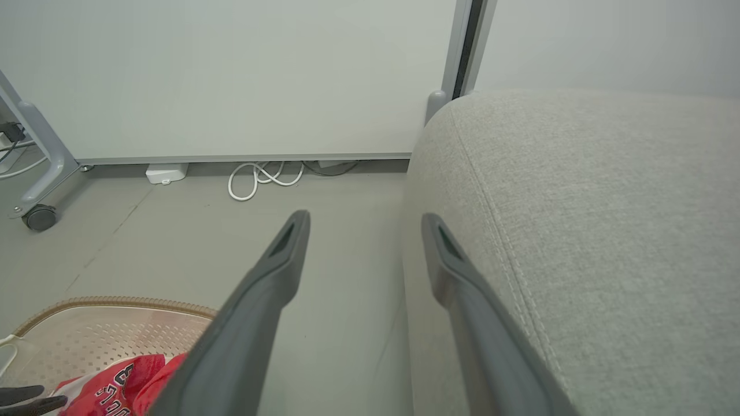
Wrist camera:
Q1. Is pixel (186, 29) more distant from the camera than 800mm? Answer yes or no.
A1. no

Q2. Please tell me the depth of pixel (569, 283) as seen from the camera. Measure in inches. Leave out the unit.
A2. 6

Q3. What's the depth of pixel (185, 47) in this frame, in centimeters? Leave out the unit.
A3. 55

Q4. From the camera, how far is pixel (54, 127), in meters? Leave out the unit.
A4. 0.65

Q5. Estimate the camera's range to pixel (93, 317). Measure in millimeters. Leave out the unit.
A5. 355

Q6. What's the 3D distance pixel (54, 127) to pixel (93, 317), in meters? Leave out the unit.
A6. 0.61

